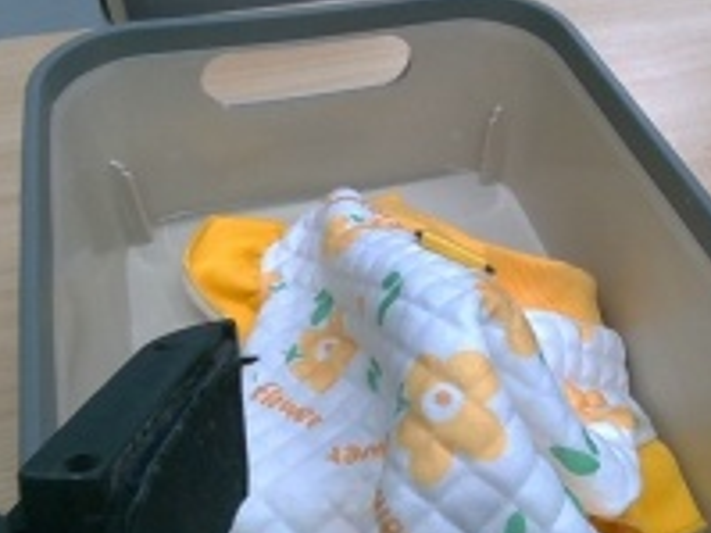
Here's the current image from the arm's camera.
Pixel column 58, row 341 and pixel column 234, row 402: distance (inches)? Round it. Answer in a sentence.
Measured point to point, pixel column 58, row 341 and pixel column 234, row 402 are 5 in apart.
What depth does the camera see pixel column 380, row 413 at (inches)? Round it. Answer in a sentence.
From the lens, pixel column 380, row 413 is about 9 in away.
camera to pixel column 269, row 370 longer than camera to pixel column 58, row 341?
Yes.
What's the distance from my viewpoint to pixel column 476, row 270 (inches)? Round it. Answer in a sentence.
The depth at pixel column 476, row 270 is 8 in.
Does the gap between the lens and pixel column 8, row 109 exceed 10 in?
Yes.
